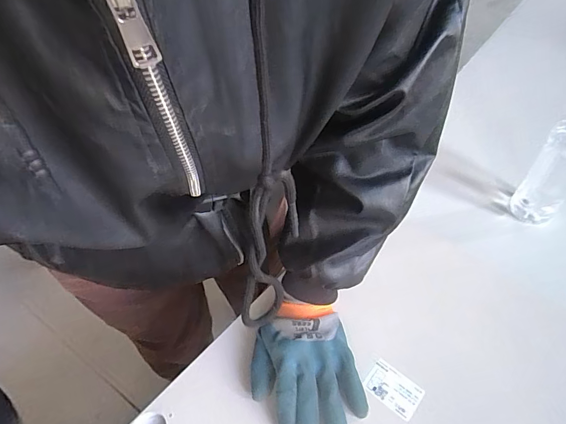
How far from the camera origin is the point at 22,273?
4.791 feet

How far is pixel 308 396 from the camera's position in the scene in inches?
15.11

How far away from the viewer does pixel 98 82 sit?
157mm

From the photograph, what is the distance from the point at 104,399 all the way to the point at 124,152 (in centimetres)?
134.5

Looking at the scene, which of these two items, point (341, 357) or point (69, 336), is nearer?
point (341, 357)

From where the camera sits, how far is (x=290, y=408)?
0.375 m

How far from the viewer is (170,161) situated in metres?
0.192

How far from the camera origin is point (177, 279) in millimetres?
500

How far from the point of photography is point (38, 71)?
157 millimetres

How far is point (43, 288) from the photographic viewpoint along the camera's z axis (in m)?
1.464

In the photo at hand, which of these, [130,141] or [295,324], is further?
[295,324]

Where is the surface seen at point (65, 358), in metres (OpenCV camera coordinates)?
(-0.733, 0.502, 1.321)

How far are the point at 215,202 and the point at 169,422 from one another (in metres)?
0.242

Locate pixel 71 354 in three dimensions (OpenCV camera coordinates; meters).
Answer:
(-0.720, 0.493, 1.332)

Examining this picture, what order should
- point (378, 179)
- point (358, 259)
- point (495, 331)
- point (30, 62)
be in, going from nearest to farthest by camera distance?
point (30, 62), point (378, 179), point (358, 259), point (495, 331)

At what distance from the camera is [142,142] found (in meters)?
0.179

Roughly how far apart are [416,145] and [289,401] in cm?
28.5

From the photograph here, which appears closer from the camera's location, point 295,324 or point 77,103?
point 77,103

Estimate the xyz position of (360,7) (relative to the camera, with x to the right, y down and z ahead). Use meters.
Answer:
(0.043, -0.110, 0.201)

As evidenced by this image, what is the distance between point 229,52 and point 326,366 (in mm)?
333

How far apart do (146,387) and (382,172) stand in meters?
1.250

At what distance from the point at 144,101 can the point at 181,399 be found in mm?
367

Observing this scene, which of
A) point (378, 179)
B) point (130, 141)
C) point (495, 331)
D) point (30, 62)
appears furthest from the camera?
point (495, 331)
